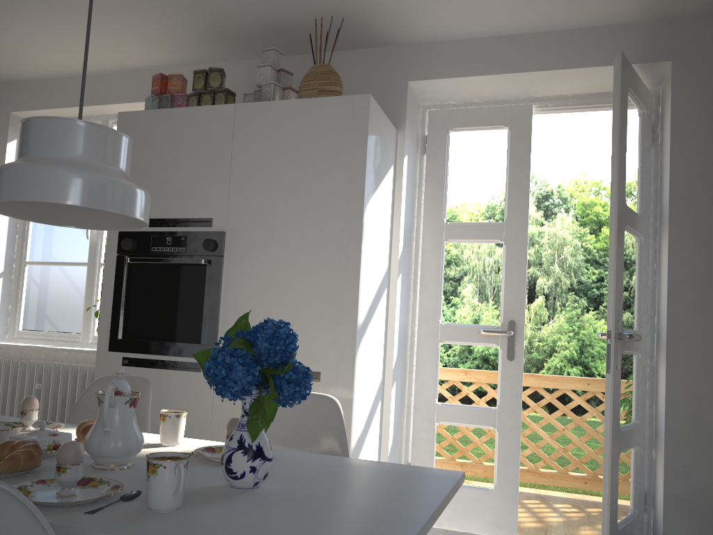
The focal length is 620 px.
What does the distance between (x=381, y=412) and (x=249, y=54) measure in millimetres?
2144

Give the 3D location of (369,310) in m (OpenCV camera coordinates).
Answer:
(0.06, 0.09, 2.88)

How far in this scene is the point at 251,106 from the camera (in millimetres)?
2975

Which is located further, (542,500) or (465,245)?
(465,245)

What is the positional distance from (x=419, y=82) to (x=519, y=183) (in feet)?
2.51

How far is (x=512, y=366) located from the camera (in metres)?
3.29

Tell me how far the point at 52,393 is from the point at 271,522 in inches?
120

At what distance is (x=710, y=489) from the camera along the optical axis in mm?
2682

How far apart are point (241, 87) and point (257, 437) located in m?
2.80

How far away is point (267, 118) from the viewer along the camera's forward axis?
2942mm

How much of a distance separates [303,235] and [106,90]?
6.53 ft

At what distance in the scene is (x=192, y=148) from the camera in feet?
10.0

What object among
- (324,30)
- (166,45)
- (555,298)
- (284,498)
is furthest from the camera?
(555,298)

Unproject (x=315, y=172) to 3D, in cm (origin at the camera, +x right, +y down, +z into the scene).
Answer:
(-19, -55, 284)

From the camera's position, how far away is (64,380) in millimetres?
3627

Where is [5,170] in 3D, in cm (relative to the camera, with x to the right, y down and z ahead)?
(-79, -27, 139)

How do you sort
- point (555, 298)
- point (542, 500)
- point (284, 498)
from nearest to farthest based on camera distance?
1. point (284, 498)
2. point (542, 500)
3. point (555, 298)

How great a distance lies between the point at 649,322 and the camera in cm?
311

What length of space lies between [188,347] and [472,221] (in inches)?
389

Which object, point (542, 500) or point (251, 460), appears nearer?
point (251, 460)

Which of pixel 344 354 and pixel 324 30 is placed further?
pixel 324 30

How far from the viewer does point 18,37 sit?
3.49 metres

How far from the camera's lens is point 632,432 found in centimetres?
286
